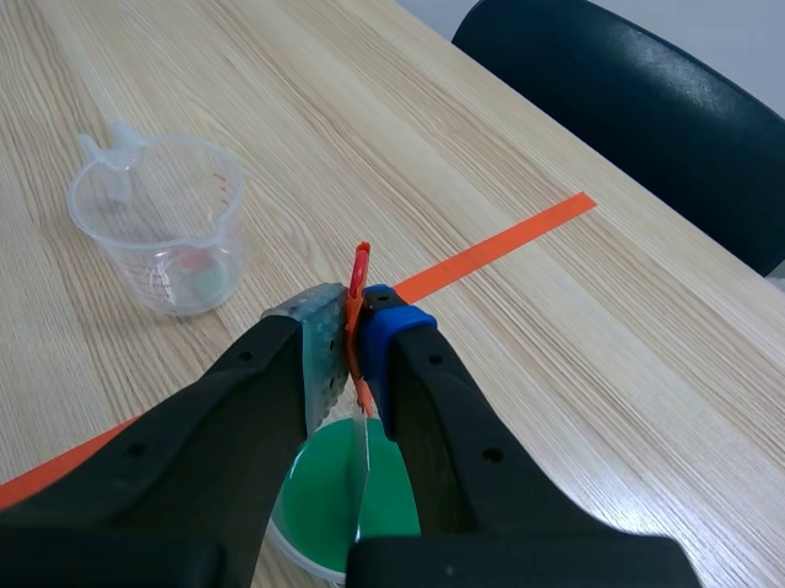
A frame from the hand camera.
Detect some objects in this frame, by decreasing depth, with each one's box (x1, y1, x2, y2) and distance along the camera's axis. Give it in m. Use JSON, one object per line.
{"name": "black chair", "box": [454, 0, 785, 274], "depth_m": 0.449}
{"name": "clear plastic measuring cup", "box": [67, 121, 242, 315], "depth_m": 0.340}

